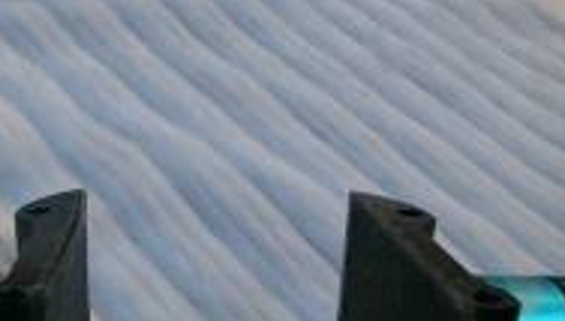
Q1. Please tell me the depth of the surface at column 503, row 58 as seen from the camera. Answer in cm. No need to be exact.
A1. 29 cm

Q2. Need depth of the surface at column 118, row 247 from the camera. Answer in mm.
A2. 155 mm

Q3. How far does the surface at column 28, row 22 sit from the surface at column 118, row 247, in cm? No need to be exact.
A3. 10 cm

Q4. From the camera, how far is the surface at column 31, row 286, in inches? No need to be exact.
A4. 3 in

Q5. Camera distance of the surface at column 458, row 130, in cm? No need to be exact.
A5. 24 cm

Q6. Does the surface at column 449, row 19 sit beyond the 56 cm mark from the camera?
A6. no

